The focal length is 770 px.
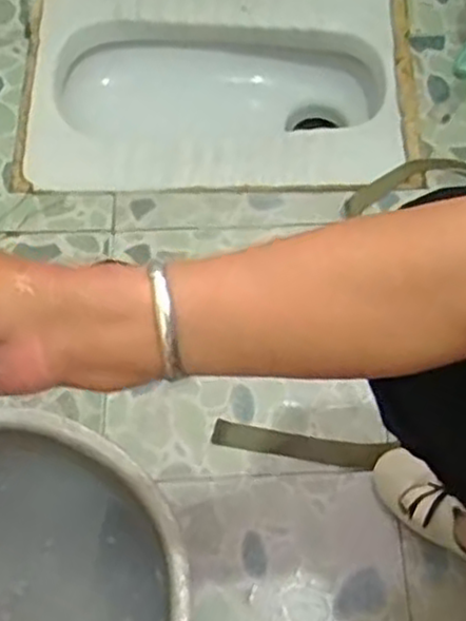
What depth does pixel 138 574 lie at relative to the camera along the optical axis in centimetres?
70.0

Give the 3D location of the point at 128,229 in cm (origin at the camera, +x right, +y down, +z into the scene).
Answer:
(-12.6, -9.9, 94.1)

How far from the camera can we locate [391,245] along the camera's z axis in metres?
0.34

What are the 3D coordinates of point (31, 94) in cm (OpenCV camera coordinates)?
(-26.3, -28.4, 102.2)

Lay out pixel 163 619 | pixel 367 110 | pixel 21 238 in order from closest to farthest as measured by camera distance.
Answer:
pixel 163 619 → pixel 21 238 → pixel 367 110

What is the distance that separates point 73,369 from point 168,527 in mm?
361

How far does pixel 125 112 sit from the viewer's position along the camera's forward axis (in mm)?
1044

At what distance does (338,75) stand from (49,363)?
0.89 meters

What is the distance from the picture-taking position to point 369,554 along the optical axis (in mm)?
764

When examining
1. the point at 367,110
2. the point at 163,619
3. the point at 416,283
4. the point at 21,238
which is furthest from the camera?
the point at 367,110

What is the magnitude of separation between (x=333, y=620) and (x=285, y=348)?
480mm

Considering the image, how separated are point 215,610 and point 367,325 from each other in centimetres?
49.2

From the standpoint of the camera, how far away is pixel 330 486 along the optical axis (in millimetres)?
793

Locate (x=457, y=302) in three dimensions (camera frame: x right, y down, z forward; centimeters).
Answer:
(10.1, -0.4, 34.0)

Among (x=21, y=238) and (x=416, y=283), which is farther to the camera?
(x=21, y=238)

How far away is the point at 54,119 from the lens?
101.3 centimetres

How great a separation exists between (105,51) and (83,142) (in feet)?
0.55

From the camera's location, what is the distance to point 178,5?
107.9cm

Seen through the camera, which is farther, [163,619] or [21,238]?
[21,238]

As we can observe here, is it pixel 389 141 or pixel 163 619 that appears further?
pixel 389 141

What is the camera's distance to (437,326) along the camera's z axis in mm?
348

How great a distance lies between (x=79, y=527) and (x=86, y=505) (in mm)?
20

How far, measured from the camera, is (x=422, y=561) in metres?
0.76
